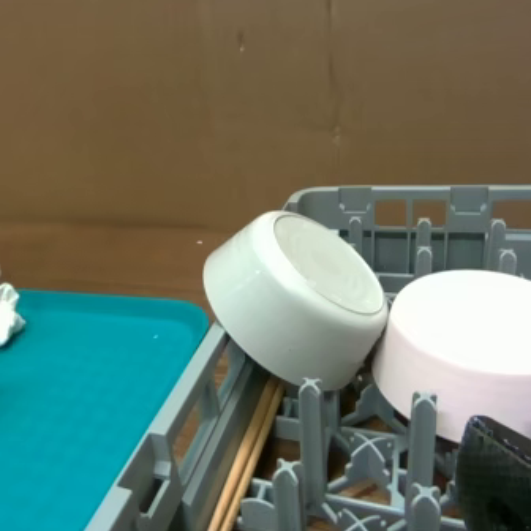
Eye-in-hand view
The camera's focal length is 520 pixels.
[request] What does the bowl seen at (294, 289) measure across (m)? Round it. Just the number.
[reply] 0.10
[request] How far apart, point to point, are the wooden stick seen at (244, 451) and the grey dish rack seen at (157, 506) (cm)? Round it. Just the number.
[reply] 9
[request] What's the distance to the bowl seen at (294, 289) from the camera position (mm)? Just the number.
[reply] 267
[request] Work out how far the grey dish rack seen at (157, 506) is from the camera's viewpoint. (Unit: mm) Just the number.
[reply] 209
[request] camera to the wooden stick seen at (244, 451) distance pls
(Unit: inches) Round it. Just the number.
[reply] 11
